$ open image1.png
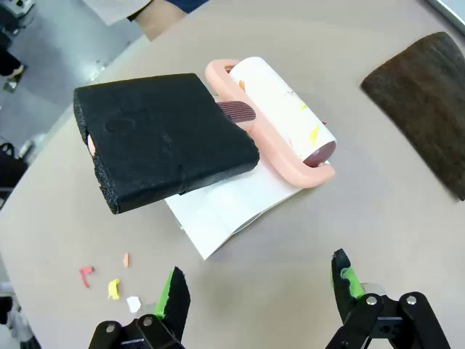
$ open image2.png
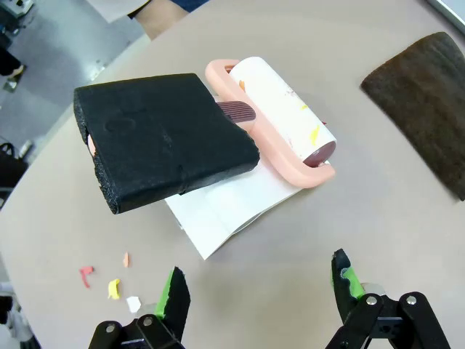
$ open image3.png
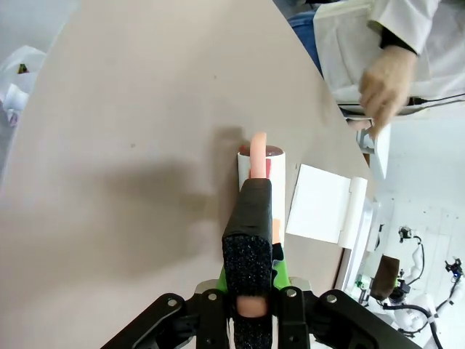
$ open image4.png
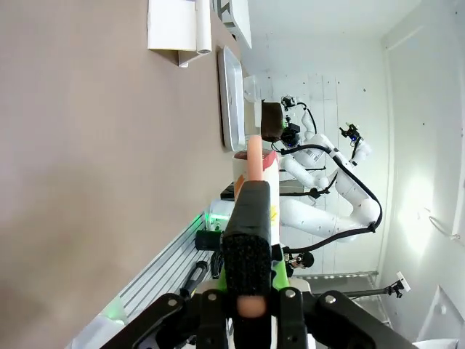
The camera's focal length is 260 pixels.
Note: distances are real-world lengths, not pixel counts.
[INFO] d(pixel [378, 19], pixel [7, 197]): 378.2 centimeters
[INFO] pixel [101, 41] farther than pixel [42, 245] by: 7.5 centimeters
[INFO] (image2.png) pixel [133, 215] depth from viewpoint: 26.3 centimeters
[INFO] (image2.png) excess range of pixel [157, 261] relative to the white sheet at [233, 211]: 9.3 centimeters
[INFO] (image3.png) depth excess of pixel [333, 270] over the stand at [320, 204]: 28.0 centimeters
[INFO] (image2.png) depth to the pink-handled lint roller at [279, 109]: 19.5 centimeters
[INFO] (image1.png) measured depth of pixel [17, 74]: 135.2 centimeters
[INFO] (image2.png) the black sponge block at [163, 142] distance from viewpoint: 13.1 centimeters
